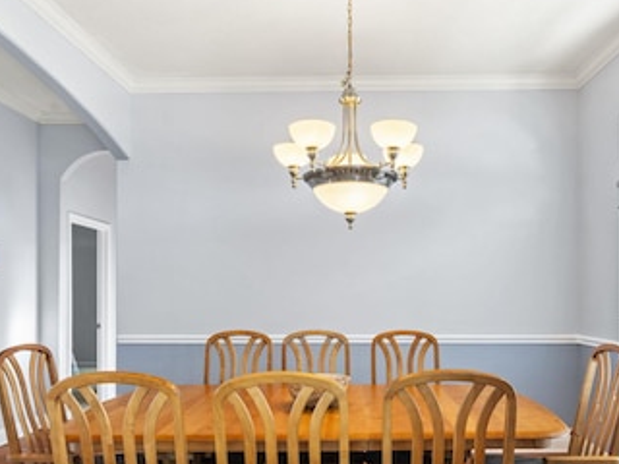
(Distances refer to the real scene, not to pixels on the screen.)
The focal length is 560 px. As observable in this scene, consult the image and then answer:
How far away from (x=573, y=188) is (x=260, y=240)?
2383mm

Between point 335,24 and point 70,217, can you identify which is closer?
point 335,24

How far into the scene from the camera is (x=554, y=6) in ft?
10.4

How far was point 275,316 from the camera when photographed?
13.7 ft

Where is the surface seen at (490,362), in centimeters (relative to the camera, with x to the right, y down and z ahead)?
(137, 99, 402)

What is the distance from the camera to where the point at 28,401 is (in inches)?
90.8

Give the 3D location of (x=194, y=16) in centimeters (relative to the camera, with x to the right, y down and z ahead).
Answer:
(-65, -123, 344)

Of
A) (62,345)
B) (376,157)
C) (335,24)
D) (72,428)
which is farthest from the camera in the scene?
(62,345)

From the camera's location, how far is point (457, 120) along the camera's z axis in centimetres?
421

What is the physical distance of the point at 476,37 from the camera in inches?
141

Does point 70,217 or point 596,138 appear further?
point 70,217

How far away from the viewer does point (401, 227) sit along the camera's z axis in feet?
13.7

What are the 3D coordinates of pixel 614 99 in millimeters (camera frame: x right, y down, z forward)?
(1994, -852, 3609)

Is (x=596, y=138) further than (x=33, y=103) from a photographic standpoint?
No

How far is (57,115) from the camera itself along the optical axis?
5.05 metres

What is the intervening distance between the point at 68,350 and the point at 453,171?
3.68 meters

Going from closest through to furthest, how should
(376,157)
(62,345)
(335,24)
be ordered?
(335,24)
(376,157)
(62,345)

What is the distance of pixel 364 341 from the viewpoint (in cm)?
411

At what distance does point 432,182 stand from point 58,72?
101 inches

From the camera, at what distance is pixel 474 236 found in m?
4.12

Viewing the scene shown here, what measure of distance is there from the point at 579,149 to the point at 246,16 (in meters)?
2.55

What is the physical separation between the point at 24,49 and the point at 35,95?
1621mm

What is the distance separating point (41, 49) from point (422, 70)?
2432mm
